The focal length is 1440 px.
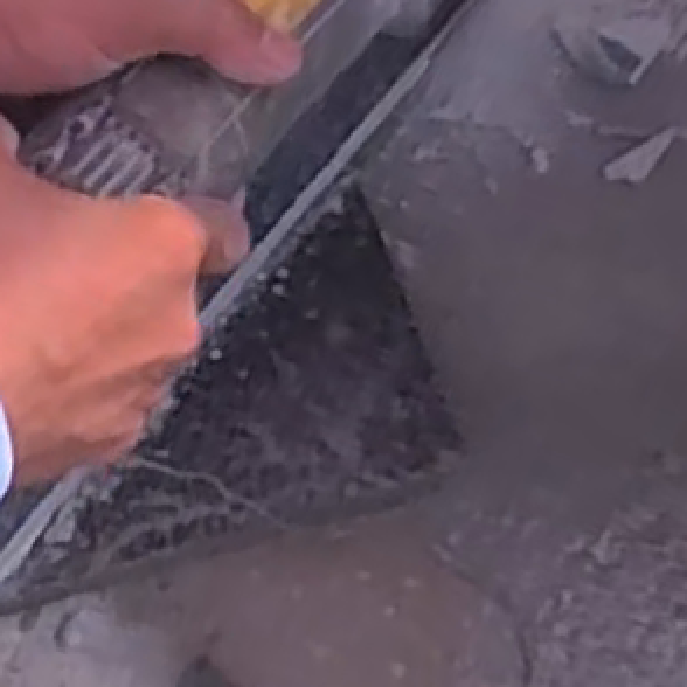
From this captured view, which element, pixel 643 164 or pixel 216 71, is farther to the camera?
pixel 643 164

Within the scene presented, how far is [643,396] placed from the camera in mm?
570

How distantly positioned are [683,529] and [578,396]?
0.213 feet

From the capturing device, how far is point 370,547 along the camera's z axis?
1.721 ft

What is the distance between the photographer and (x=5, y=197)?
15.56 inches

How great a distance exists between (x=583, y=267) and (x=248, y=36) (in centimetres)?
20.5

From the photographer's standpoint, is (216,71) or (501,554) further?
(501,554)

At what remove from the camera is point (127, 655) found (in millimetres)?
496

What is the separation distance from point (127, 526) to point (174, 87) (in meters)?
0.15

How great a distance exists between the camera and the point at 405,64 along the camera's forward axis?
1.846 ft

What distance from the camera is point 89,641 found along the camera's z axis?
497mm

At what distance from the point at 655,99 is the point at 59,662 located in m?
0.34

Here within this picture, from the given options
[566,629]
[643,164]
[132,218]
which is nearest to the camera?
[132,218]

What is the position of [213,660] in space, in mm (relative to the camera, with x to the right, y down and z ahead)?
(-46, 112, 502)

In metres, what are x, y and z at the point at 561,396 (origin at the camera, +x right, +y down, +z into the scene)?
(0.084, 0.021, 0.565)

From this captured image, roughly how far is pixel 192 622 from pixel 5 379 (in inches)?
6.70

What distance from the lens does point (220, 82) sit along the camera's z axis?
0.45 meters

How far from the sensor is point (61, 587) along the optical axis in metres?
0.49

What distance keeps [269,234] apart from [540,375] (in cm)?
12.0

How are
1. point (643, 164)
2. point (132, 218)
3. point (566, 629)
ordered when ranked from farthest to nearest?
point (643, 164)
point (566, 629)
point (132, 218)

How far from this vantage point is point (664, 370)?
0.58m

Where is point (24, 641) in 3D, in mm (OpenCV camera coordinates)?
(-112, 104, 496)

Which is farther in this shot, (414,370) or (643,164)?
(643,164)
